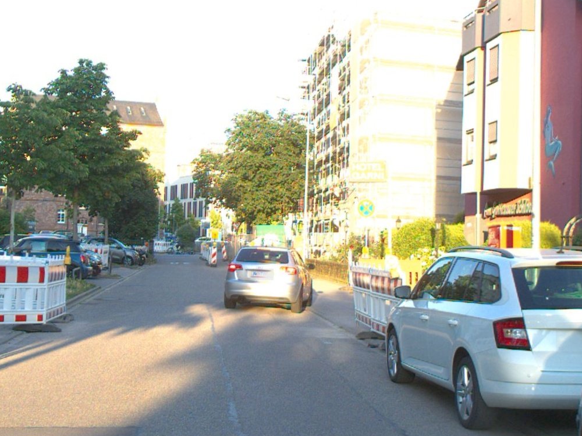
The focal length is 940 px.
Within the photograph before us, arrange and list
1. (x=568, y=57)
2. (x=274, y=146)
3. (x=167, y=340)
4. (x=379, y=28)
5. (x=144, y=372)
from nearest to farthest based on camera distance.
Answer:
(x=144, y=372) < (x=167, y=340) < (x=568, y=57) < (x=379, y=28) < (x=274, y=146)

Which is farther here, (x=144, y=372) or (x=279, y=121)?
(x=279, y=121)

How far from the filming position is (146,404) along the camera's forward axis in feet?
27.1

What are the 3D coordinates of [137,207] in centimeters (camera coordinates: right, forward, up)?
(-1098, 6678, 70)

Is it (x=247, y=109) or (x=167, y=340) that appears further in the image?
(x=247, y=109)

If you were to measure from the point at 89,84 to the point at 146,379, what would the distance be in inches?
1161

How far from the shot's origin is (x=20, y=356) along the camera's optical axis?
1138 centimetres

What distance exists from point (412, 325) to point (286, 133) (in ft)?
182

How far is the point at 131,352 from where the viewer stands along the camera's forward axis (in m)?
12.0

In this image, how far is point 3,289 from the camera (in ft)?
55.9

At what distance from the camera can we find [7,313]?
47.1 feet

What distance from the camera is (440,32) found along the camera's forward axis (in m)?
54.4

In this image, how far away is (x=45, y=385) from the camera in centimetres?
915

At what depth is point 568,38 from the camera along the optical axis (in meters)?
33.6

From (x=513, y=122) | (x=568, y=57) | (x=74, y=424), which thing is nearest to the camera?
(x=74, y=424)

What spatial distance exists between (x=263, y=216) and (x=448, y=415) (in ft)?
187

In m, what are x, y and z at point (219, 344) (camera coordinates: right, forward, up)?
(-1.01, 13.19, -1.70)

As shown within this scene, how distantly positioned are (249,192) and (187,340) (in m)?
51.7

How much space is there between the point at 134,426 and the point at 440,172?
158 feet

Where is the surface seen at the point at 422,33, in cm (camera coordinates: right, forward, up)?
(733, 5390, 991)

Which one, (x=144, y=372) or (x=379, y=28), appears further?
(x=379, y=28)

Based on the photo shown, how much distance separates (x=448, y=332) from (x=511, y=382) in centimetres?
124

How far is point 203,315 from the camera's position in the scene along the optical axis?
1835cm
